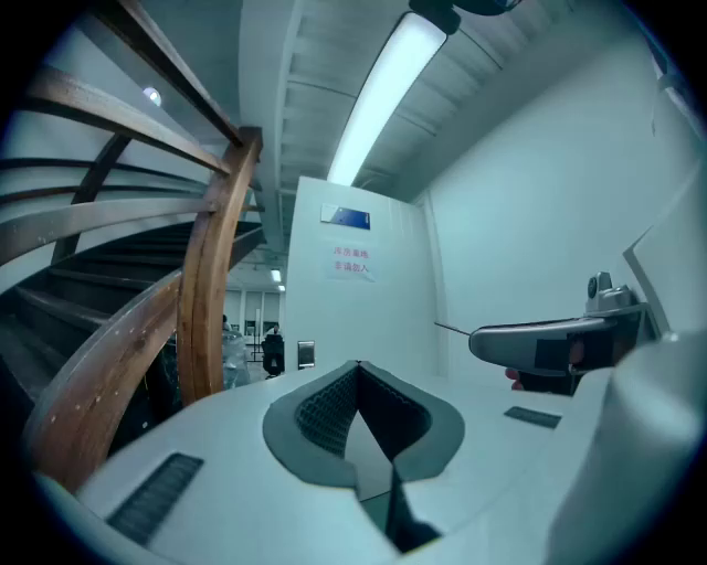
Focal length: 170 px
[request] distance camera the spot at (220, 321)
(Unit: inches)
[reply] 23.9 in
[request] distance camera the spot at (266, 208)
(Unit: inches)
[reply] 59.8 in
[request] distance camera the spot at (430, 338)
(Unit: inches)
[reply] 36.0 in
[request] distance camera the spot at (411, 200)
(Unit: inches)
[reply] 48.2 in
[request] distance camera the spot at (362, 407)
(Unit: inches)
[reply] 3.7 in
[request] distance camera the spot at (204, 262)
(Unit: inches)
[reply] 20.8 in
